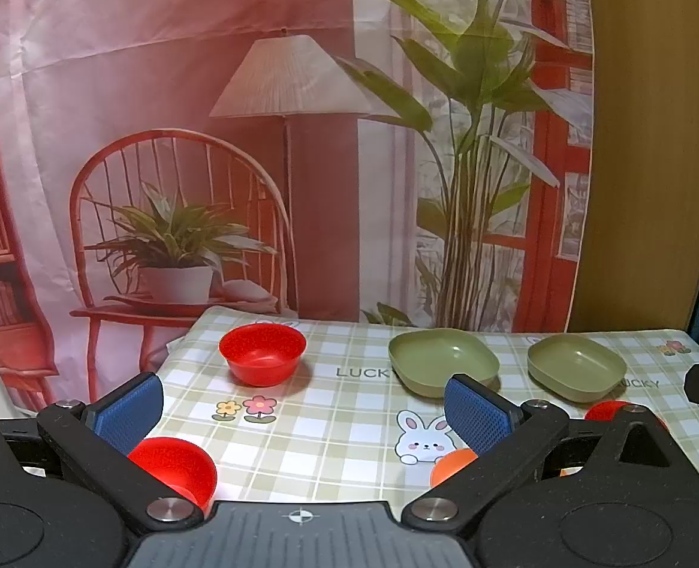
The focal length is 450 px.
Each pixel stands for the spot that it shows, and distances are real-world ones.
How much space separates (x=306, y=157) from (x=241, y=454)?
41.9 cm

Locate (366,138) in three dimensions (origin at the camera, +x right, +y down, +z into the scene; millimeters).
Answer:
(27, -207, 629)

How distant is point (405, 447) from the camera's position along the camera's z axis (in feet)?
1.556

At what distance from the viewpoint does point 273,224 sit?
0.702 meters

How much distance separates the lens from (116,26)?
531 mm

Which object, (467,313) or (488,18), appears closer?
(488,18)

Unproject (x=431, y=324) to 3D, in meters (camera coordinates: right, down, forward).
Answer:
(0.140, 0.070, 0.768)

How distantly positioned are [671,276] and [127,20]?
0.977 meters

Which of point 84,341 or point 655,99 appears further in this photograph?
point 84,341

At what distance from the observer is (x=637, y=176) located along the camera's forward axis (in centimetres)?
60.0

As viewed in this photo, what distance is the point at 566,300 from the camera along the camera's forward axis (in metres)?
0.693

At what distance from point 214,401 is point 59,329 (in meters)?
0.480

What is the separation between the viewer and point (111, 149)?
0.622 metres

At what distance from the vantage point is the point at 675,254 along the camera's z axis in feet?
2.055

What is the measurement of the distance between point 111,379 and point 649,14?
1.193 meters

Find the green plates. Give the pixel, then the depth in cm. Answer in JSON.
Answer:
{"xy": [442, 360], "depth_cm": 62.9}

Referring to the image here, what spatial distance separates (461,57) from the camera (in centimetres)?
57.2

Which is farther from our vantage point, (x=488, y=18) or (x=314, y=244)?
(x=314, y=244)
